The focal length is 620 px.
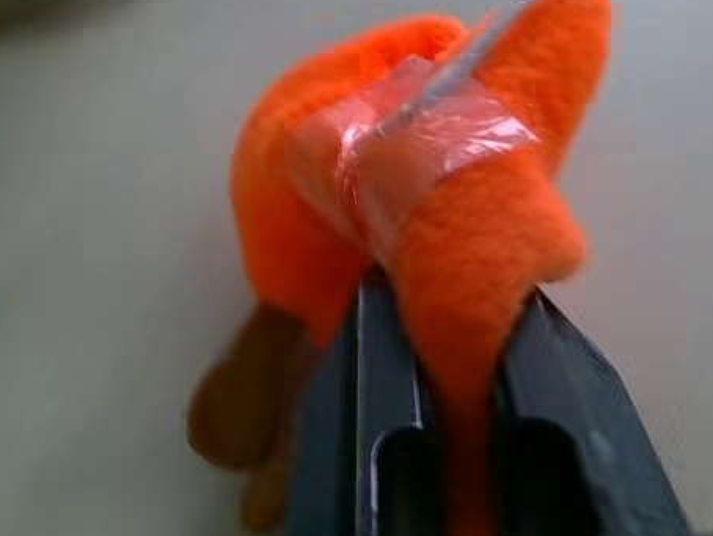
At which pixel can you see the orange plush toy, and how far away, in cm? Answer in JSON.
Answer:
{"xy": [416, 189], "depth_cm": 7.3}

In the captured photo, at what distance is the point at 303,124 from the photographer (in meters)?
0.098

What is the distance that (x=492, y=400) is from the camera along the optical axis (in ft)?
0.211

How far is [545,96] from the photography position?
0.283 feet

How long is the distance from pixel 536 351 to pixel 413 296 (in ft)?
0.047

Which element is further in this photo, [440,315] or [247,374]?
[247,374]

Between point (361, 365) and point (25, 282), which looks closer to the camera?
point (361, 365)

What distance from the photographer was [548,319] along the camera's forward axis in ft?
0.225

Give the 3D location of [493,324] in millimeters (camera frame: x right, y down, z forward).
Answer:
(15, 6, 66)

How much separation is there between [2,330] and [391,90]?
97 millimetres

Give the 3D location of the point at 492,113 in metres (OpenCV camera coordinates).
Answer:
(0.018, -0.020, 0.080)

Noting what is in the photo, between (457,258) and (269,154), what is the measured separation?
0.161 ft

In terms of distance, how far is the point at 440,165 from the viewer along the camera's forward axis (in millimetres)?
73

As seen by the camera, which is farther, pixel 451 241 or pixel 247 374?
pixel 247 374

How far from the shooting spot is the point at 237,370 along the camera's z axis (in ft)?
0.383

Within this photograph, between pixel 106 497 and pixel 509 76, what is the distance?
102 millimetres

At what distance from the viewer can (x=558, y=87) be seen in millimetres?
87

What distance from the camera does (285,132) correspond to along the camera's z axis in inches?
4.01
